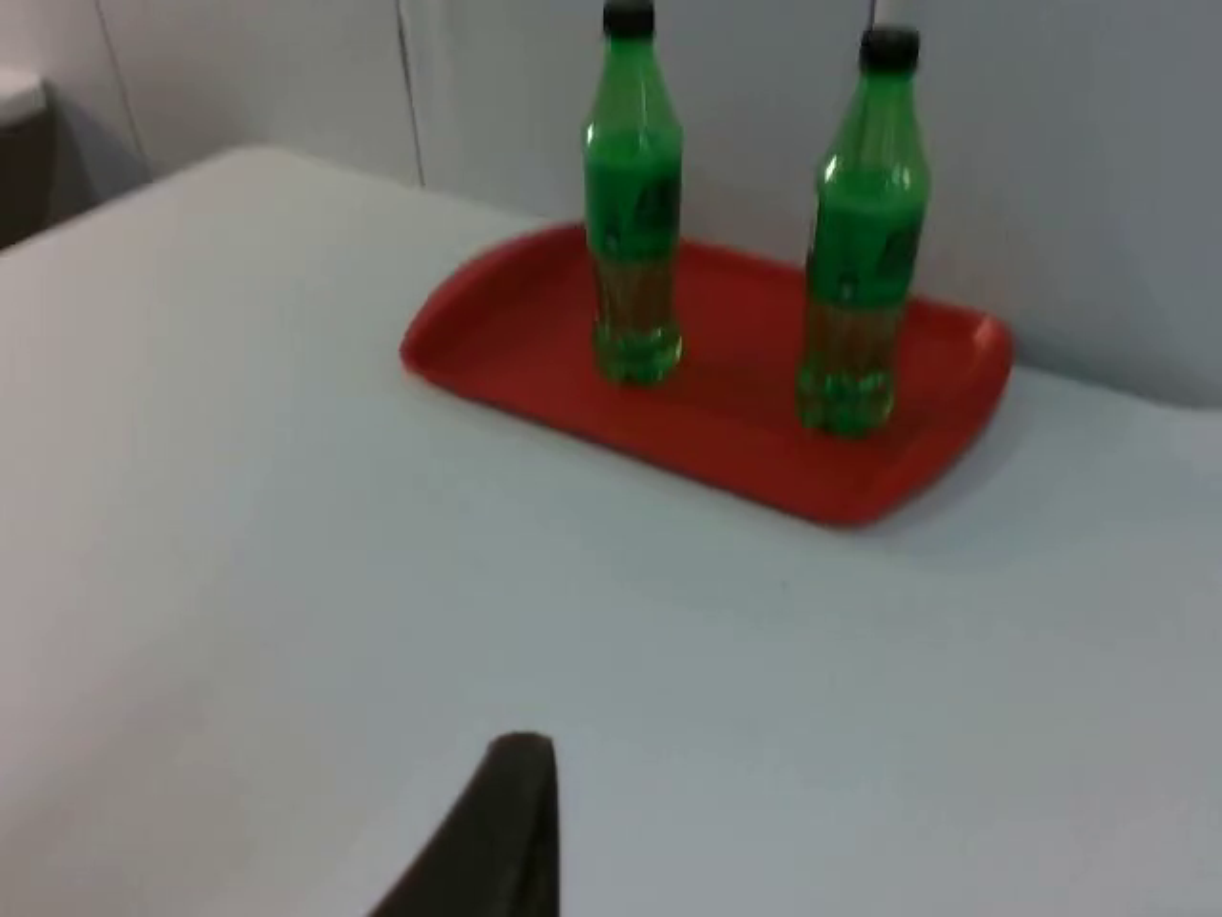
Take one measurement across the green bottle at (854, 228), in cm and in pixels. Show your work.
Real size ≈ 5.7 cm
Edges: (816, 224), (920, 237)
Size in pixels = sqrt((920 - 816)^2 + (237 - 224)^2) = 105 px
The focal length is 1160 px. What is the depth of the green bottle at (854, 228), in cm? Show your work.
Depth = focal length * real size / size in pixels = 1160 * 5.7 / 105 = 63.0 cm
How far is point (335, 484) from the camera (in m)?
0.705
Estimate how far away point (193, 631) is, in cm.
61.0
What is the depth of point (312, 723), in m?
0.559
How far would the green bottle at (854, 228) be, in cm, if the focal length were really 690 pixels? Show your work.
Depth = focal length * real size / size in pixels = 690 * 5.7 / 105 = 37.5 cm
